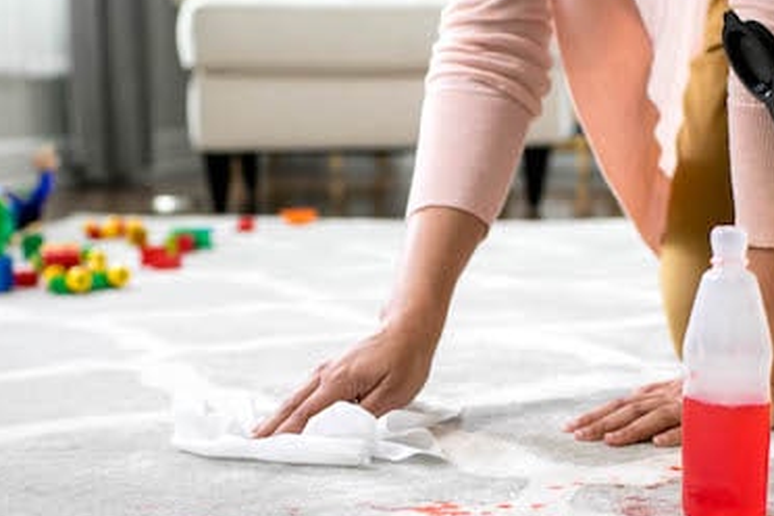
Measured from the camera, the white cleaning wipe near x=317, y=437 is 5.4 feet away.
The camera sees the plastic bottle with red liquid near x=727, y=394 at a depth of 4.7 feet.
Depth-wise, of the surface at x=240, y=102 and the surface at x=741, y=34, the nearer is the surface at x=741, y=34.
